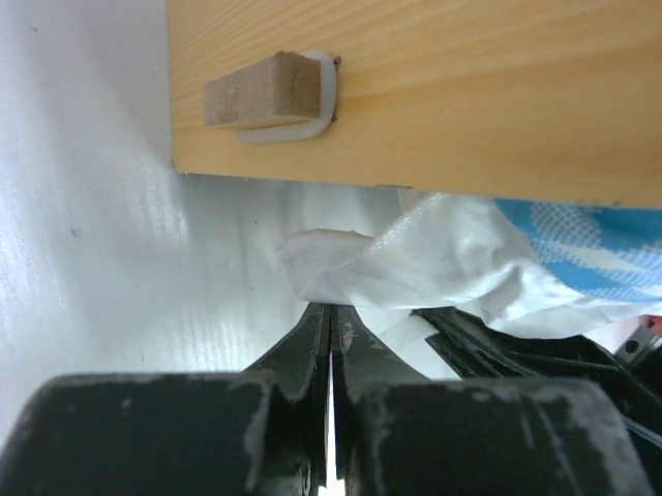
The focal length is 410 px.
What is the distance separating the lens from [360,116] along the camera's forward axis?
6.2 centimetres

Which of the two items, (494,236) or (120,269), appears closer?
(494,236)

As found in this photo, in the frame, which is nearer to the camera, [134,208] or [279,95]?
[279,95]

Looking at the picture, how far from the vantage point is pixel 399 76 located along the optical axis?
0.182 ft

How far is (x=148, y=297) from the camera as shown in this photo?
14.4 cm

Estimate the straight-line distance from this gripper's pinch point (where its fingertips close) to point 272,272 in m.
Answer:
0.036

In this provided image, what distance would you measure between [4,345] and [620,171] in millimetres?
158

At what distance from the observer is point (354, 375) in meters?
0.076

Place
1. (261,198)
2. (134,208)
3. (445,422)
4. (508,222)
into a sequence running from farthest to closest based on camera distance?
(261,198) → (134,208) → (508,222) → (445,422)

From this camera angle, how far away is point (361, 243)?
0.104m

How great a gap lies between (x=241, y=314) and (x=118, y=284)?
0.160ft

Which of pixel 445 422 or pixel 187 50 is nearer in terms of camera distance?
pixel 445 422

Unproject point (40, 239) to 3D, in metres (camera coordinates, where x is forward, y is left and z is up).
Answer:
(0.123, 0.091, 0.002)

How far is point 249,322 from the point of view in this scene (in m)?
0.171

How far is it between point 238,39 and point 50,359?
0.381ft

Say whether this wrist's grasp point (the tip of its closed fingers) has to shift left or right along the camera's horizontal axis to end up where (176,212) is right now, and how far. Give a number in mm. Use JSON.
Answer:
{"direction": "left", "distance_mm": 56}

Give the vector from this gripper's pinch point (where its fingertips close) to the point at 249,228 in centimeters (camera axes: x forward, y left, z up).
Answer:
(1.4, 3.3, 2.7)

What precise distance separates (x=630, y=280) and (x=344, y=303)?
69 mm

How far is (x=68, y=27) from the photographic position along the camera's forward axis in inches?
4.63

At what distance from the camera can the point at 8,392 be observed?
4.91 inches

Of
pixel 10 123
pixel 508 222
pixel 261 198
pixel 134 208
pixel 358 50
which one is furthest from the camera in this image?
pixel 261 198

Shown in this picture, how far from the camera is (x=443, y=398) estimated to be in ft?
0.106

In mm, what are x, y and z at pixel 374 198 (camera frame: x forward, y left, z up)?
(201, -18, 24)

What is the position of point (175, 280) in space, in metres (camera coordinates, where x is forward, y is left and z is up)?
(0.149, 0.060, -0.012)

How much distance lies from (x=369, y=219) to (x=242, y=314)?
0.077 m

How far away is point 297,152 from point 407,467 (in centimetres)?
6.0

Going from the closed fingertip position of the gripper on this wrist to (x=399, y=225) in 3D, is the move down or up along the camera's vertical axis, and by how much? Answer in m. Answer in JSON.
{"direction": "up", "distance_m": 0.024}
